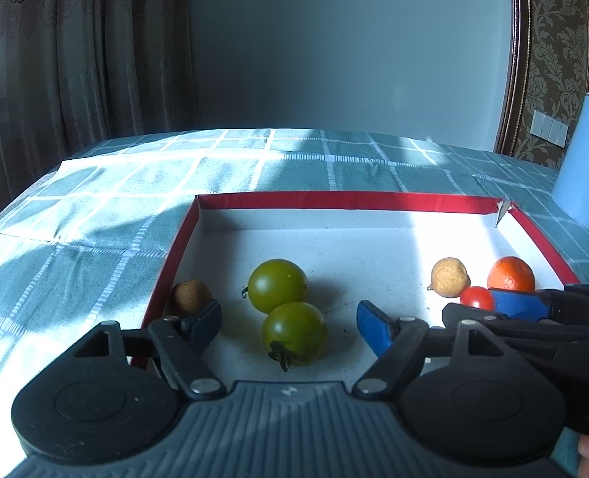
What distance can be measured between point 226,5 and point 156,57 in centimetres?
34.2

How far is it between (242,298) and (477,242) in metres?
0.22

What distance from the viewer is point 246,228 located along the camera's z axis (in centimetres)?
24.2

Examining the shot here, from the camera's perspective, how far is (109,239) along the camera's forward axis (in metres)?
0.23

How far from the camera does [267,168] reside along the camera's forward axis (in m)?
0.35

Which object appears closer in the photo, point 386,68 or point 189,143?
point 189,143

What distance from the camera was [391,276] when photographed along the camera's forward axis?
0.20m

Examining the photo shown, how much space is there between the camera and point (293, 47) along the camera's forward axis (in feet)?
2.85

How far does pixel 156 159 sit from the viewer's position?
0.38 metres

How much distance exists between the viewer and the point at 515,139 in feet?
2.33

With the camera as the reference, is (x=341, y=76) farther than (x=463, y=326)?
Yes

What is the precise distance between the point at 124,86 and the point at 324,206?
2.785 feet

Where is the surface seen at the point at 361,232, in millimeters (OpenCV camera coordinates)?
(58, -5, 242)

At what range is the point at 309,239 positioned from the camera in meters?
0.23

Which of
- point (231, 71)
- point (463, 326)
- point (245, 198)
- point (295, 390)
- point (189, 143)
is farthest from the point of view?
point (231, 71)

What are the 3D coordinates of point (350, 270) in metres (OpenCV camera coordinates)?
(0.041, 0.023, 0.208)

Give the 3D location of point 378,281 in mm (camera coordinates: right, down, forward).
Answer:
(61, 31, 198)

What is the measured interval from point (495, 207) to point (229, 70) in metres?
1.07

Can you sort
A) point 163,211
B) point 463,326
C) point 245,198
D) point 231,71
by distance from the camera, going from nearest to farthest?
1. point 463,326
2. point 245,198
3. point 163,211
4. point 231,71

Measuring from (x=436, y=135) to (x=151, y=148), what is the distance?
0.93 meters

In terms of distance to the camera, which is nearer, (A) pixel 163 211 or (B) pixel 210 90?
(A) pixel 163 211

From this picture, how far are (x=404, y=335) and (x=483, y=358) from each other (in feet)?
0.10

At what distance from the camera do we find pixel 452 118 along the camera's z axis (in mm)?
844
